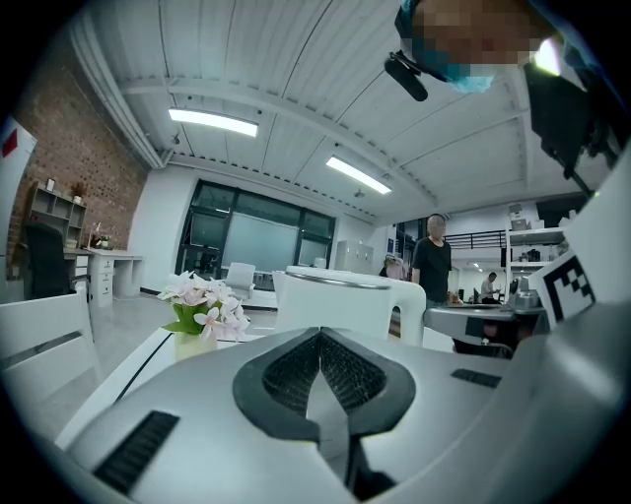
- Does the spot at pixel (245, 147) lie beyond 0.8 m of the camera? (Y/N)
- Y
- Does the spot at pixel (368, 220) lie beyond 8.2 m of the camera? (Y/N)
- N
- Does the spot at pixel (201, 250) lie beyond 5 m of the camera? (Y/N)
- N
